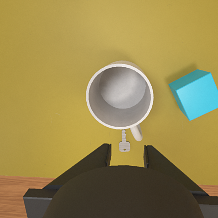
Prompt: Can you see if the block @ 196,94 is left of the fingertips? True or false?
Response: False.

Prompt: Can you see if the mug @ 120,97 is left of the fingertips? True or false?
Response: True.

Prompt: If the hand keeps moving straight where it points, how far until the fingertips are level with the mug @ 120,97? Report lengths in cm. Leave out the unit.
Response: 16.1

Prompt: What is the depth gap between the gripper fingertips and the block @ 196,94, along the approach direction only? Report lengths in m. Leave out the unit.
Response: 0.116

